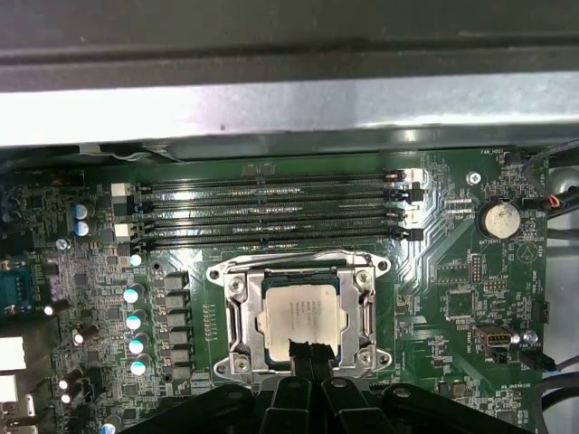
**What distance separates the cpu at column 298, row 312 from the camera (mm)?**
about 198 mm

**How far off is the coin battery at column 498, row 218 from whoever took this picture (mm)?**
about 197 mm

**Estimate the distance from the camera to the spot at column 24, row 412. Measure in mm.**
about 191 mm

